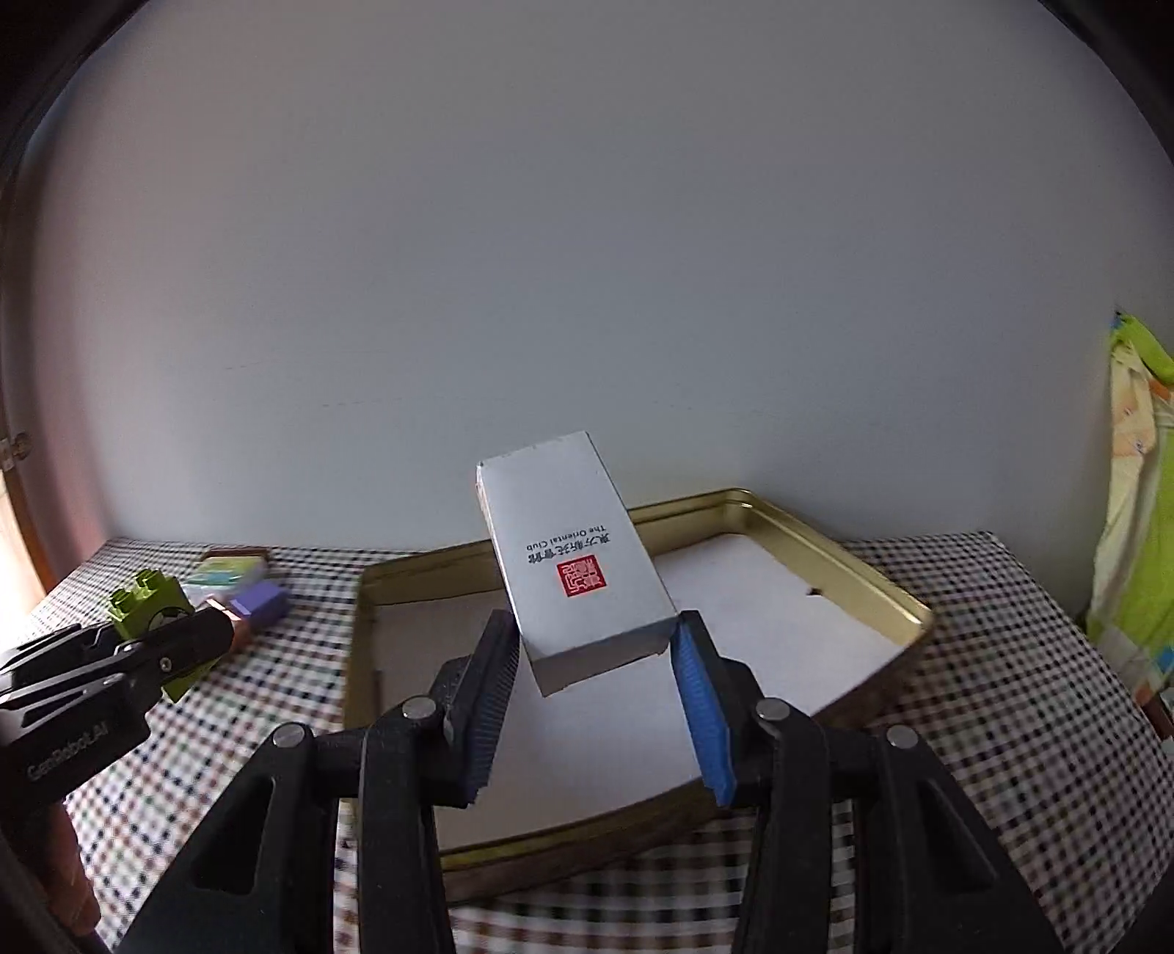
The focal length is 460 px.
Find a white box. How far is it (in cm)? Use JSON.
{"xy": [593, 607], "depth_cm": 11.1}
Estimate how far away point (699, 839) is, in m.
0.178
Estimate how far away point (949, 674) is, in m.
0.252
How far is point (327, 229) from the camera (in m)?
0.274
